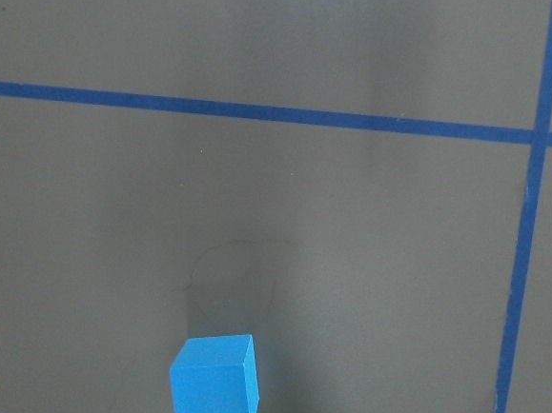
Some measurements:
Quick one: depth of the point at (354,145) in m? Answer in a sentence. -> The camera is 0.309 metres from the point at (354,145).
Is the camera more than 0.15 metres away from the point at (523,171)? -> Yes
distance from camera to the point at (372,328) in m? Answer in a sentence. -> The camera is 0.322 metres from the point at (372,328).
Depth to the point at (218,365), please. Report lengths in m. Answer in a sentence. -> It's roughly 0.278 metres from the lens.
I want to know how far the point at (500,204) is from the camera. Report lengths in m. Tell me briefly. -> 0.309 metres or so.
The point at (481,89) — depth in m? Tell me briefly. -> Approximately 0.302 metres.
Does the point at (278,132) sit beyond the 0.5 metres mark from the camera? -> No
In three-dimensional space, how far apart are the point at (481,89) and the point at (354,145) in m? Tell me briefly. -> Best guess: 0.093 metres.
